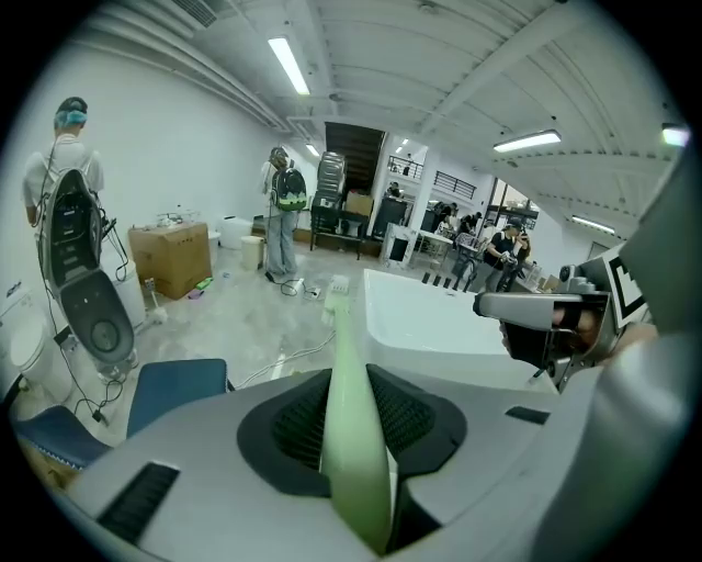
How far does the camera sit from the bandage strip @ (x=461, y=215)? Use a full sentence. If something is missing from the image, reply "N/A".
N/A
Can you tell how far the white bathtub @ (x=428, y=318) is from the camera? Use a full sentence. If something is missing from the image, reply "N/A".
The white bathtub @ (x=428, y=318) sits 1.25 m from the camera.
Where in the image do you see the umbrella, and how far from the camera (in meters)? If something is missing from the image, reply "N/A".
N/A
